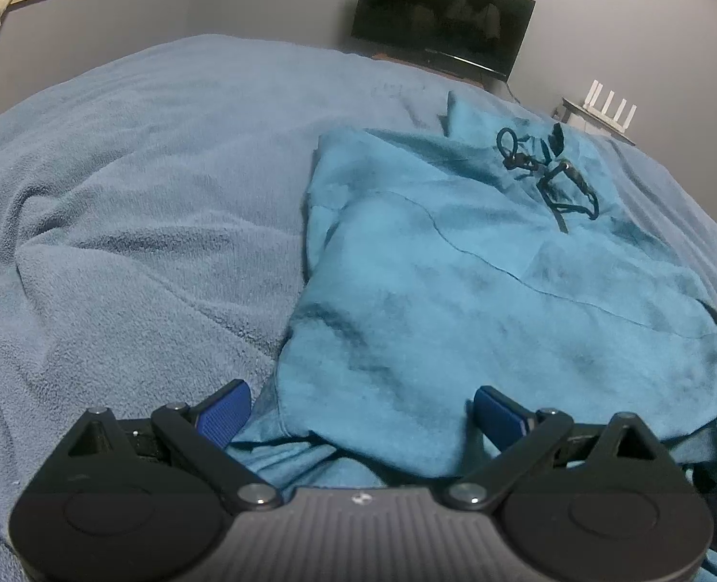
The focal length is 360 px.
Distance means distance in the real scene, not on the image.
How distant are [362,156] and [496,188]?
0.492ft

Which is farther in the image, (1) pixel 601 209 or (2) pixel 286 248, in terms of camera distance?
(1) pixel 601 209

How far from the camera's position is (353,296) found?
18.1 centimetres

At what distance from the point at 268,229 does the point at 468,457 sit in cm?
20.5

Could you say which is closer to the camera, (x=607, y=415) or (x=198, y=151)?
(x=607, y=415)

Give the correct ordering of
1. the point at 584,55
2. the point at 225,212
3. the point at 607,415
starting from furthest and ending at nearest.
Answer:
the point at 584,55
the point at 225,212
the point at 607,415

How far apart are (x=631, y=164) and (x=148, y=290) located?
103.3cm

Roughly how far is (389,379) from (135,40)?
7.482 feet

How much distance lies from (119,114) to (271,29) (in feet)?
6.219

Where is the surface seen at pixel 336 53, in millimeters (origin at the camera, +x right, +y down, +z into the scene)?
(-56, -616, 776)

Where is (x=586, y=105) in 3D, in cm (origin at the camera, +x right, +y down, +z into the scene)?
(121.7, -101.2, 143.5)

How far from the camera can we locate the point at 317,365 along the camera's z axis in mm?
161

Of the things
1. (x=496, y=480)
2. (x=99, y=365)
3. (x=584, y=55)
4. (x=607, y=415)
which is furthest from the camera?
(x=584, y=55)

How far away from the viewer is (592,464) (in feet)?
0.198

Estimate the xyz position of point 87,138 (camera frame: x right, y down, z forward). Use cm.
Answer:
(-29.7, -17.2, 28.2)

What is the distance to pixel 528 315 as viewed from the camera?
0.803 ft

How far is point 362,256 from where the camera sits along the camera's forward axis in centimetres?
20.9

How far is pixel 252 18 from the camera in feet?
5.343

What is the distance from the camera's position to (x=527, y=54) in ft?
4.649

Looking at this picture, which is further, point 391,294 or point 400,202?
point 400,202

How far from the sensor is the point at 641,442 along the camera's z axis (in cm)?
6.7

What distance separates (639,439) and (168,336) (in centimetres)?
20.3

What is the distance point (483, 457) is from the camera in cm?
13.8
